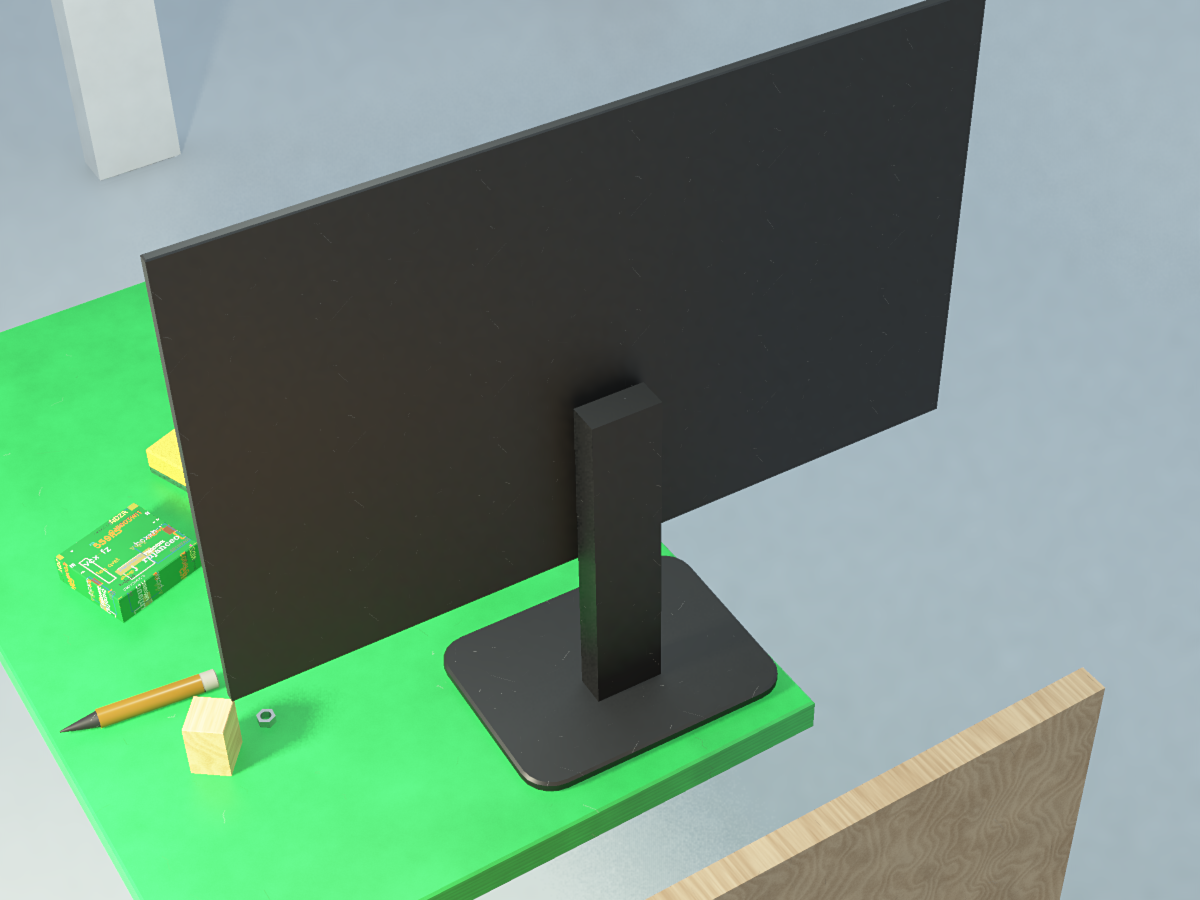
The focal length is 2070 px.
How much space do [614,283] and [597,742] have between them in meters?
0.370

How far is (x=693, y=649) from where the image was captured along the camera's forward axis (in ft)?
5.230

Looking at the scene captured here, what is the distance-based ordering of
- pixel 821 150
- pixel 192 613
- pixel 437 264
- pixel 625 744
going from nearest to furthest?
pixel 437 264, pixel 821 150, pixel 625 744, pixel 192 613

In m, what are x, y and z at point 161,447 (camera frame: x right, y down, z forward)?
(-0.373, -0.002, 1.758)

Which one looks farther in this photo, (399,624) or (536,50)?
(536,50)

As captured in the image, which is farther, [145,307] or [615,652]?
[145,307]

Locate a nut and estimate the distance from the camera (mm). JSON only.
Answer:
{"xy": [266, 722], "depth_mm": 1550}

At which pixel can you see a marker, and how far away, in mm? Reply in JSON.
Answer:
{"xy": [147, 701], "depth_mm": 1558}

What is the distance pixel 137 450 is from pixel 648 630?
1.728 feet

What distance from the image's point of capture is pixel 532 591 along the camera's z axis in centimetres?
165.8

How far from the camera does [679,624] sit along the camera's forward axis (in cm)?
161.4

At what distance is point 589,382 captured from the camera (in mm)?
1389

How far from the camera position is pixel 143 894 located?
1.440 meters

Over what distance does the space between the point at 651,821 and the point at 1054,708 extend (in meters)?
1.074

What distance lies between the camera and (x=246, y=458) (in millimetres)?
1271

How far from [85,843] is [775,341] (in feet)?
3.778

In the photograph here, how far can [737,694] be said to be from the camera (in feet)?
5.113

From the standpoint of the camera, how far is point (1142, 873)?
7.185ft

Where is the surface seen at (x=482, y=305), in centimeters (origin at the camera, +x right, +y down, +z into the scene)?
(-7.4, -9.1, 129.9)
